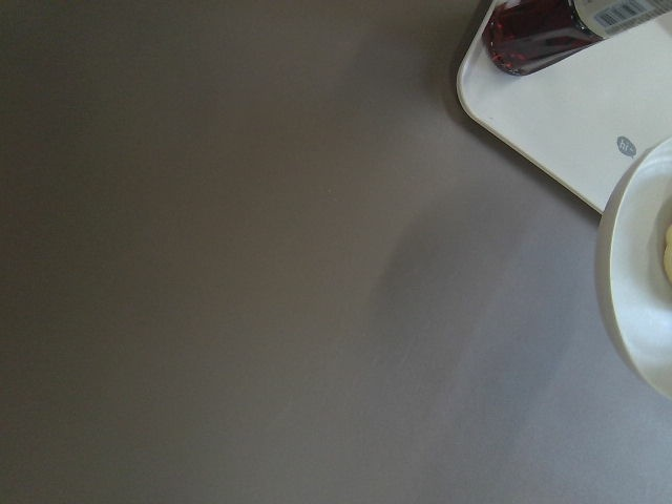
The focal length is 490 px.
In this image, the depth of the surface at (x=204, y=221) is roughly 36.2 centimeters.
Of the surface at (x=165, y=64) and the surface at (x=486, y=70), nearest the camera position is the surface at (x=165, y=64).
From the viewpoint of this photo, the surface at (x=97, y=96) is 33.4 centimeters away.
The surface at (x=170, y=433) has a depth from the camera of 36.2 centimeters.
